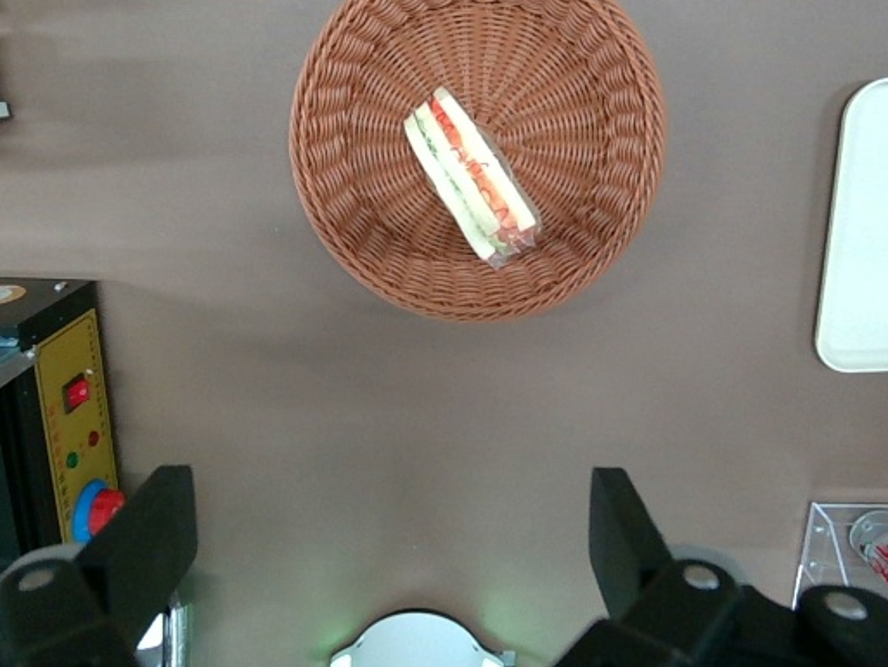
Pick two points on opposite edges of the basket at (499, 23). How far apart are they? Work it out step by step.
Physical span ≈ 28.9 cm
Edge pixels: (291, 131), (663, 131)
Span in the image = 663 - 291 = 372 px
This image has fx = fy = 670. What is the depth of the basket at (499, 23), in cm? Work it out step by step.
Distance = focal length * physical span / span in the image = 670 * 28.9 / 372 = 52.1 cm
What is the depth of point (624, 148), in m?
0.547
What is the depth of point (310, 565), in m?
0.705
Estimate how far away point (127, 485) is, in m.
0.681
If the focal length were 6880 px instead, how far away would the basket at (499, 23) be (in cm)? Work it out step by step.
Distance = focal length * physical span / span in the image = 6880 * 28.9 / 372 = 534.5 cm
